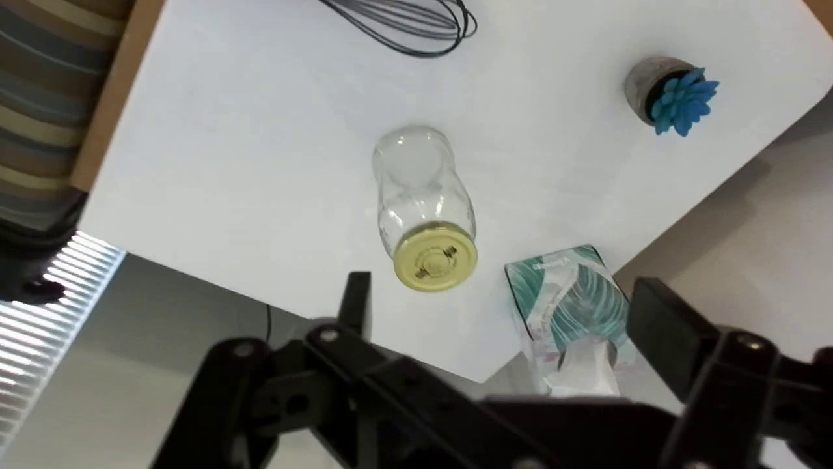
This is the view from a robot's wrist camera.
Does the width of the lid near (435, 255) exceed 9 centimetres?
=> No
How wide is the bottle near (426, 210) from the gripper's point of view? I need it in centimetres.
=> 7.8 centimetres
